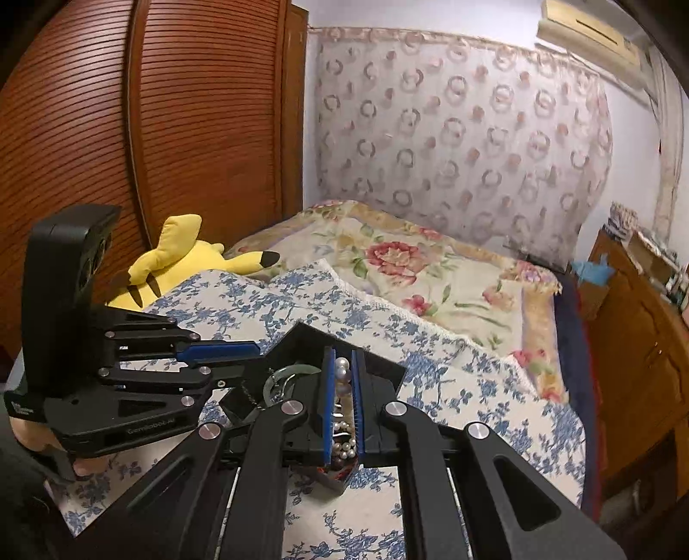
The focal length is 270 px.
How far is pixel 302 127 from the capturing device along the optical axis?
73.32 inches

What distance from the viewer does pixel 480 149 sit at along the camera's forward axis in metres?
1.476

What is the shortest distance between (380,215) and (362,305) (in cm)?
74.4

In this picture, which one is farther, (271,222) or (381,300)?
(271,222)

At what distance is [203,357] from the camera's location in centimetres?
15.7

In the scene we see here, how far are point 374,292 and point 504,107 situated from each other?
161.2cm

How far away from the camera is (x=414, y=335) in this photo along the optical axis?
713mm

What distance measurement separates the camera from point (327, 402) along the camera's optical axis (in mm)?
85

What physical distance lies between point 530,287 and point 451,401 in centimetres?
96.3

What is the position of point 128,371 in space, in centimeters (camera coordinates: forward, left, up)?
(10.1, 11.3, -4.3)

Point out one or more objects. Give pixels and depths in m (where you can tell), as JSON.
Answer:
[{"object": "yellow plush toy", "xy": [181, 259], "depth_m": 0.606}, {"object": "wooden wardrobe doors", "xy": [150, 150], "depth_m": 0.593}, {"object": "pearl necklace", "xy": [342, 371]}]

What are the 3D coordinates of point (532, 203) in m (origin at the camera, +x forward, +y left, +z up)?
(1.456, -1.345, 0.615)

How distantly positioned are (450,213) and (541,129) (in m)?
0.991

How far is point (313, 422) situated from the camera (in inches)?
3.03

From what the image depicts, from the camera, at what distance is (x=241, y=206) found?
3.551ft

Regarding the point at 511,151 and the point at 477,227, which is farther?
the point at 477,227

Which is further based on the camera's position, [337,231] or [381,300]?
[337,231]

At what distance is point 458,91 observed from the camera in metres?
1.306
